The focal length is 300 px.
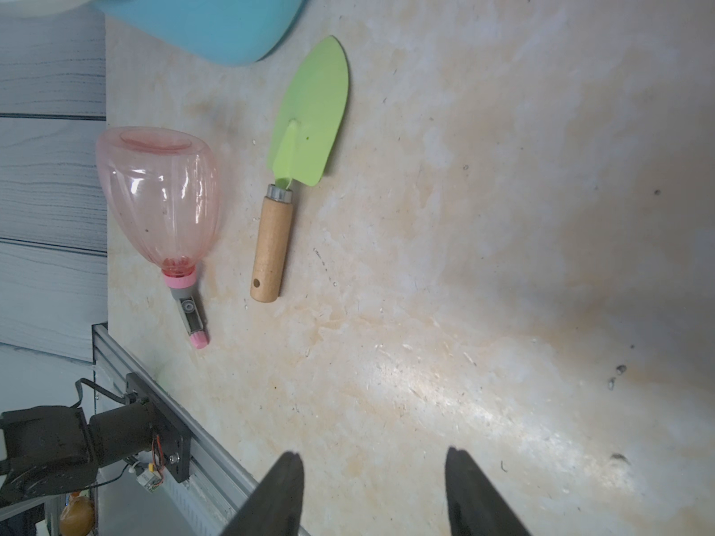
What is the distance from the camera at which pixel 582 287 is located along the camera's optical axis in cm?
12.6

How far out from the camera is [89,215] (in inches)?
21.48

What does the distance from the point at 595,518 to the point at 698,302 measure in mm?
97

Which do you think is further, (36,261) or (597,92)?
(36,261)

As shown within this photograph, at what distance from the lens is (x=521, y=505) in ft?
0.467

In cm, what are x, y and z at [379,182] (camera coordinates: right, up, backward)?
(1.4, 5.0, -19.2)

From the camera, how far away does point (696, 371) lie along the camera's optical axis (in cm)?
10.4

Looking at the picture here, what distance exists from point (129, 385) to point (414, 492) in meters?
0.476

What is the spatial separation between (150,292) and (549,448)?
0.478 m

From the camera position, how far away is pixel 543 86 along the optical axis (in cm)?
13.5

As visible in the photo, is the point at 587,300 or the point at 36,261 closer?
the point at 587,300

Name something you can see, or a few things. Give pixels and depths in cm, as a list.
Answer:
- green trowel [314,116]: 21.6 cm
- pink spray bottle [160,195]: 25.2 cm

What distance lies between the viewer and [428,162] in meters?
0.170

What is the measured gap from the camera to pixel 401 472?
0.186 m

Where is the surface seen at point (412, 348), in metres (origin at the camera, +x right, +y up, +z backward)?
(0.034, -0.046, -0.179)

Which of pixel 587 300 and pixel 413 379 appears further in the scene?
pixel 413 379

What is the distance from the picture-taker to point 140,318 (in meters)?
0.455

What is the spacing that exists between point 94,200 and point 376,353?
0.597 m
